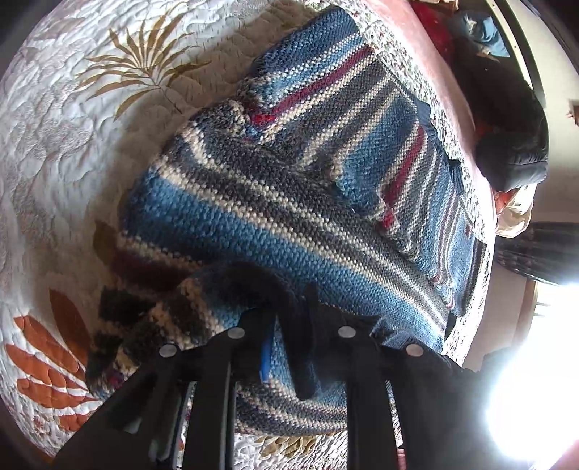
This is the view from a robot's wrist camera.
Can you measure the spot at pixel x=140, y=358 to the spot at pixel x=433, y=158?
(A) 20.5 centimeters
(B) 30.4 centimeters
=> (B) 30.4 centimeters
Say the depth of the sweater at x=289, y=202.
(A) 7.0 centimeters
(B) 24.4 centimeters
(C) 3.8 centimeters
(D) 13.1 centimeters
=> (D) 13.1 centimeters
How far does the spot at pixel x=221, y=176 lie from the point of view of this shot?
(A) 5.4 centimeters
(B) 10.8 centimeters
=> (B) 10.8 centimeters
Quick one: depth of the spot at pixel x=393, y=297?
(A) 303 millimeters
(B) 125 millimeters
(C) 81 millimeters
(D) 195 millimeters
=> (D) 195 millimeters
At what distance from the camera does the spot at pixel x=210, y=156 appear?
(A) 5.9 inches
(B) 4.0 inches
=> (B) 4.0 inches
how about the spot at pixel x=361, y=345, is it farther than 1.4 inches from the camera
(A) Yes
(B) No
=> (A) Yes
